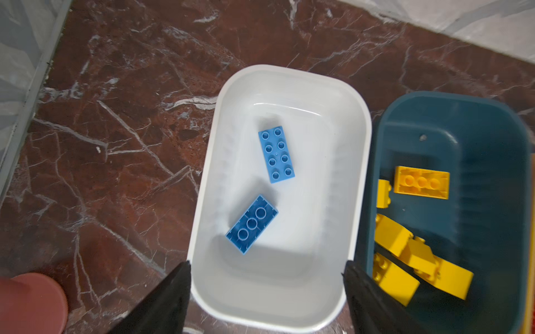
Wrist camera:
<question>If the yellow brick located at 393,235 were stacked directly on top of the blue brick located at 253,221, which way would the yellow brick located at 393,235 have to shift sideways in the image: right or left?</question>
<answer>Left.</answer>
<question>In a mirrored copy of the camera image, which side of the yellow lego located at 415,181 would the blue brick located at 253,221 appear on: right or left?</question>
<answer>Right.</answer>
